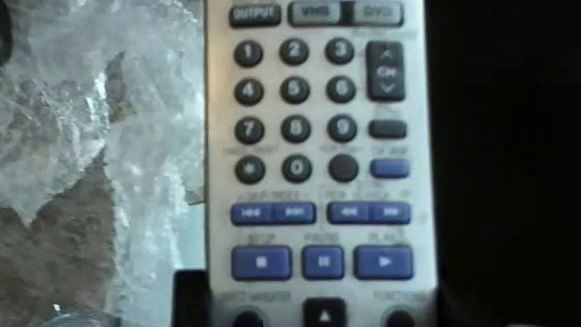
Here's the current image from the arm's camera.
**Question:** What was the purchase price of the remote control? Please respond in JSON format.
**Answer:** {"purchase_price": null, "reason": "The price cannot be determined from the photo."}

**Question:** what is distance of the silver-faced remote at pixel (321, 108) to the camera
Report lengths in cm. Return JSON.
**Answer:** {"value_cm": 16.5}

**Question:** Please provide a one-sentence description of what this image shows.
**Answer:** The image shows a close view of a remote control with numbered and playback buttons, with crinkled clear plastic to its left and a dark area to its right.

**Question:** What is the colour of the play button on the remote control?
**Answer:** The play button is blue.

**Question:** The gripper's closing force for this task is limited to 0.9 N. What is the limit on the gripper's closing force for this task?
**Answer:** 0.9 N

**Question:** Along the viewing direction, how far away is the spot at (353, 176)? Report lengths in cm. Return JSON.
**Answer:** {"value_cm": 16.2}

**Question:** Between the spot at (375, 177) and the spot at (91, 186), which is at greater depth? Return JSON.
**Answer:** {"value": "spot at (91, 186)"}

